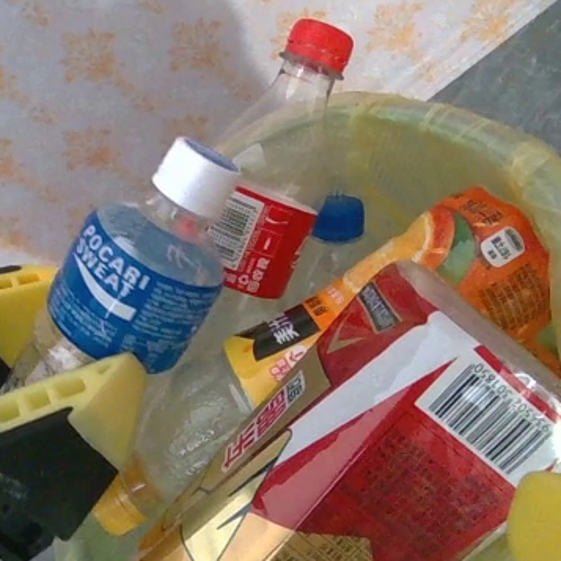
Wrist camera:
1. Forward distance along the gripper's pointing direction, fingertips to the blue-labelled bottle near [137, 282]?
About 127 mm along the axis.
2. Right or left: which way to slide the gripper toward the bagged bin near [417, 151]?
Right, as far as I can tell.
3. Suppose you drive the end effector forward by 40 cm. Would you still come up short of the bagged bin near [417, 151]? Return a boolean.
false
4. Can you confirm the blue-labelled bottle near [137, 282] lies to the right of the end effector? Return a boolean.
false
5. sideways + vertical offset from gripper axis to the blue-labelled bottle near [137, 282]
Move 26 mm left and 28 mm down.
